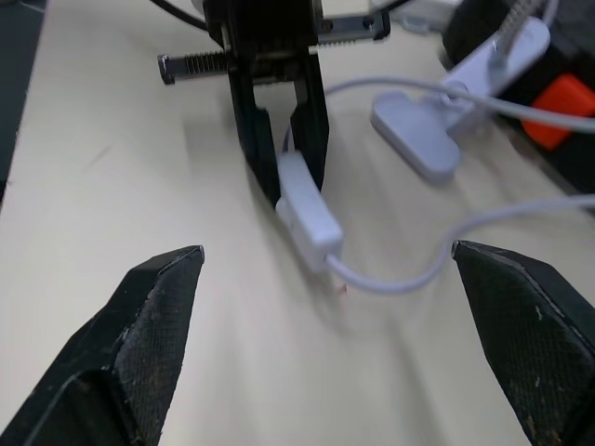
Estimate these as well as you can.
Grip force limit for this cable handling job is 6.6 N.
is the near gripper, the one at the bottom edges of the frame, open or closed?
It's open, with its two fingers well apart.
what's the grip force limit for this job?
6.6 N
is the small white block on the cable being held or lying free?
It's being held between the black jaws of another gripper.
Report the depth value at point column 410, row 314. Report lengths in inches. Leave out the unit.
7.7
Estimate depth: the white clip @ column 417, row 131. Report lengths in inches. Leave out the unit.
9.6
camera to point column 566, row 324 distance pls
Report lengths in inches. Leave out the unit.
2.4
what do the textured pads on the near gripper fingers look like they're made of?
black rubber or soft plastic
